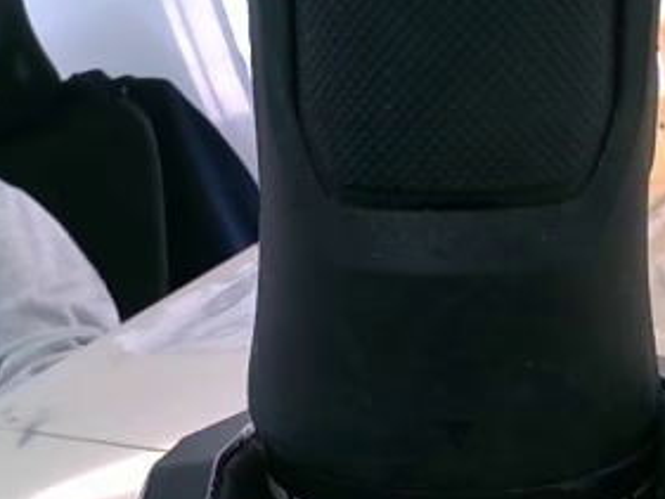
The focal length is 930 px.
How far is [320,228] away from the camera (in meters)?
0.072

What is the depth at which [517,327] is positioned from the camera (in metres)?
0.070

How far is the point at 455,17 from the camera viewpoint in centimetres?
6.6

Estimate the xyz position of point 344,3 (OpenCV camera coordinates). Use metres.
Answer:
(0.001, -0.017, 0.068)

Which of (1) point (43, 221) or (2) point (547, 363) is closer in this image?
(2) point (547, 363)

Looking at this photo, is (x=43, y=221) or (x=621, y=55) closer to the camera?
(x=621, y=55)

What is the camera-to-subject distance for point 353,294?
0.071 m

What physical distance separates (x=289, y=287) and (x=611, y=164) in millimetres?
27

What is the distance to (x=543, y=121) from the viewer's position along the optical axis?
0.068 m

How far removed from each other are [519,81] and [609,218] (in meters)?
0.013

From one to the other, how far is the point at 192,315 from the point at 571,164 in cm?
68.4

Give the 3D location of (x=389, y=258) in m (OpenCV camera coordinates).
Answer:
(0.004, 0.001, 0.070)

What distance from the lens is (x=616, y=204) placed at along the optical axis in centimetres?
7.1

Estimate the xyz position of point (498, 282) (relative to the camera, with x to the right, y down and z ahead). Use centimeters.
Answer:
(1.2, 0.3, 7.0)

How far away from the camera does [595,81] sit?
6.8 cm

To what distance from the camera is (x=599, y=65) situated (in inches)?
2.68

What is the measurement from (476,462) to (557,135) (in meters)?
0.026

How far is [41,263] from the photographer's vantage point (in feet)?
3.024

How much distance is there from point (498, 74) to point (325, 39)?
13mm

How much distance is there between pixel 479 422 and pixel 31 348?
770 millimetres
